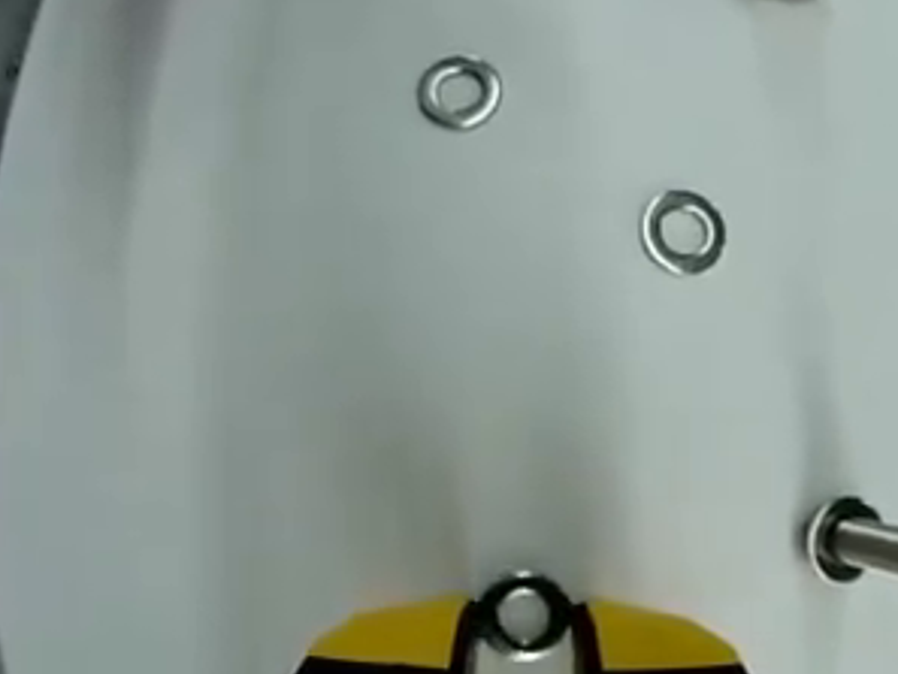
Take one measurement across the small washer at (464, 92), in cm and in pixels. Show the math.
Physical size ≈ 1.9 cm
Endpoints: (418, 92), (500, 92)
Size in the image = 500 − 418 = 82 px
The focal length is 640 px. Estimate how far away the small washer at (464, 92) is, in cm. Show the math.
Distance from the camera = focal length × physical size / size in the image = 640 × 1.9 / 82 = 14.8 cm
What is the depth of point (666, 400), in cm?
13.2
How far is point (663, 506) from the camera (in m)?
0.128
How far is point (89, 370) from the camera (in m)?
0.134
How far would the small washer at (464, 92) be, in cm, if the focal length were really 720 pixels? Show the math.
Distance from the camera = focal length × physical size / size in the image = 720 × 1.9 / 82 = 16.7 cm
